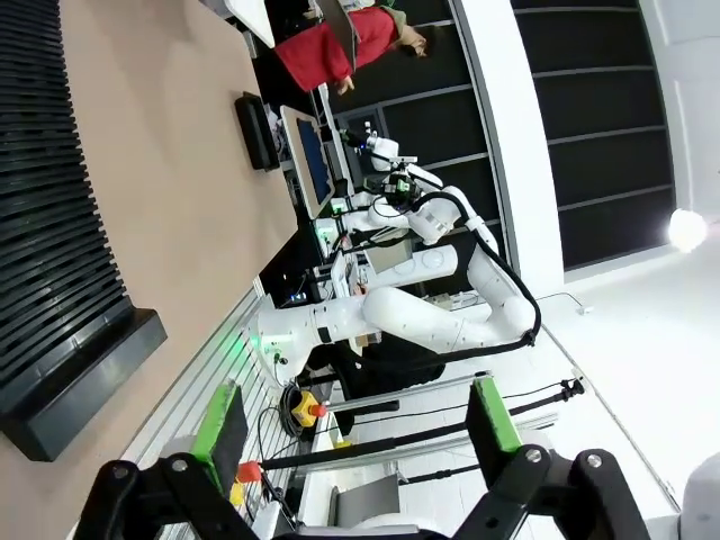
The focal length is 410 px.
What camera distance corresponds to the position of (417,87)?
4.488 metres

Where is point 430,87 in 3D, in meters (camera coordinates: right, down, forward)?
(0.849, -2.265, 4.483)

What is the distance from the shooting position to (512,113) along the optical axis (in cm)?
424.3

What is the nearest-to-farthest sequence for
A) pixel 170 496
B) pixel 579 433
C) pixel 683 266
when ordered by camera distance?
pixel 170 496 < pixel 579 433 < pixel 683 266

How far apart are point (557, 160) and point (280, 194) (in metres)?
4.692

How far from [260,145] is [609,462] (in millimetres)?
865

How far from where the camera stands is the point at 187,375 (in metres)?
0.677

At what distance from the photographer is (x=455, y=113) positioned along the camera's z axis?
4.576 meters

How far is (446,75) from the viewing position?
442.2cm

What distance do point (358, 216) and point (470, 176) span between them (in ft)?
10.367

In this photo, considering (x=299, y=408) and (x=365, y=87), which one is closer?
(x=299, y=408)

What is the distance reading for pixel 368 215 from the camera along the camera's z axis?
2.128 m

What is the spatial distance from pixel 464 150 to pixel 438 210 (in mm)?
3986

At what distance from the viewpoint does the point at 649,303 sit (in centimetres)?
398.1

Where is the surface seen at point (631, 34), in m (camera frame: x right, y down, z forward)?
(3.711, -3.296, 3.936)

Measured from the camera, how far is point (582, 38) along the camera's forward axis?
4045mm

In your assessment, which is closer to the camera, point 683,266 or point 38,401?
point 38,401

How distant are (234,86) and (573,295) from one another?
193.47 inches

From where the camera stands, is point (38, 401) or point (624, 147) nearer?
point (38, 401)

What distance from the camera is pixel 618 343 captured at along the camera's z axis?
11.793 feet

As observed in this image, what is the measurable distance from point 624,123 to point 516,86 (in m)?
1.771

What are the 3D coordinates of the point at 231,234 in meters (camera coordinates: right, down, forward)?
(-0.217, -0.070, 0.665)

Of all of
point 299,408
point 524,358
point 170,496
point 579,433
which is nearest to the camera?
point 170,496
